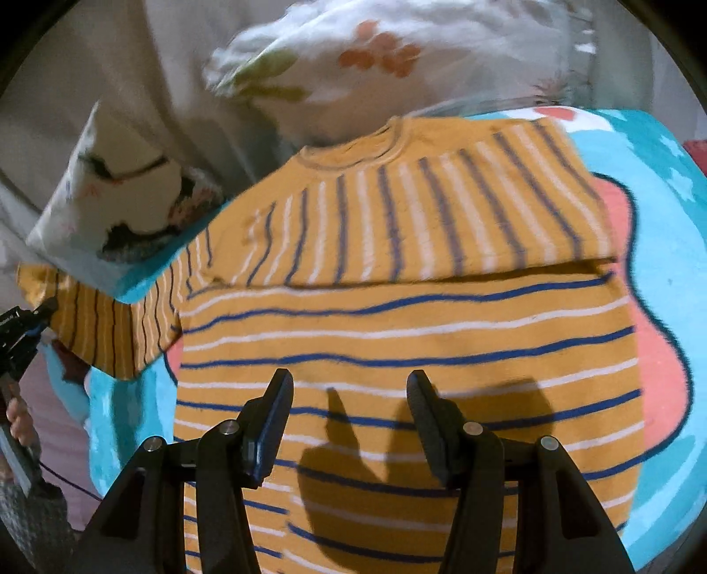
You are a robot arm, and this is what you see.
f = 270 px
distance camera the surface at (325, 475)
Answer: Roughly 15.3 centimeters from the viewpoint.
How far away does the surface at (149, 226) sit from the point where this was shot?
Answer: 32.3 centimeters from the camera.
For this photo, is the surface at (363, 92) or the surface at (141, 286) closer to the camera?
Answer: The nearer one is the surface at (363, 92).
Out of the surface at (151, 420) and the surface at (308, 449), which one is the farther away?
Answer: The surface at (151, 420) is farther.
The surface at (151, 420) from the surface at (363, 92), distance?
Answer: roughly 46.3 centimeters
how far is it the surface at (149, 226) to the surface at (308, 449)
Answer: My estimate is 38.7 centimeters.
